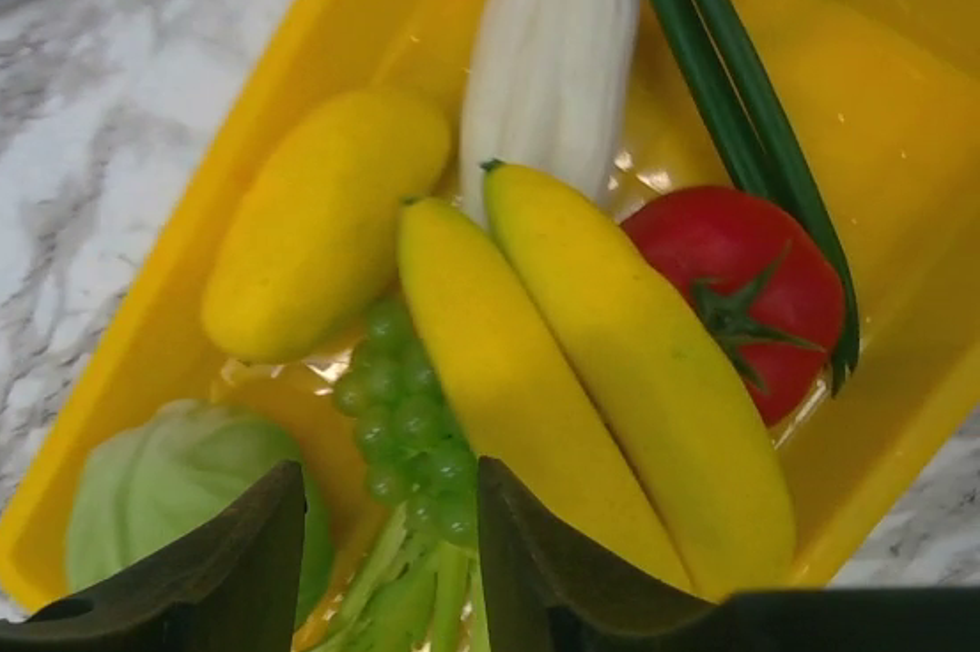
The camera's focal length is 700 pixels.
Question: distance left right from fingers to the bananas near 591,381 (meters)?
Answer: 0.053m to the right.

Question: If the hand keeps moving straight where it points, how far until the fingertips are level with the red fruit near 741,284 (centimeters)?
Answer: ~7.2cm.

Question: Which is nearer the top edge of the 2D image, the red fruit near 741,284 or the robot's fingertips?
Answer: The red fruit near 741,284.

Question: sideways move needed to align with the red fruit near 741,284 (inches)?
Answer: 4.0in to the right.

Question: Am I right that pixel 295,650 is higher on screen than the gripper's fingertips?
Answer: No.

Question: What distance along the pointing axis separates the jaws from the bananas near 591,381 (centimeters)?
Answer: ~4.0cm.

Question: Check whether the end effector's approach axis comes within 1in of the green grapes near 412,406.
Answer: No.

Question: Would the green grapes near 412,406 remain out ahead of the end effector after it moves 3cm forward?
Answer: Yes.

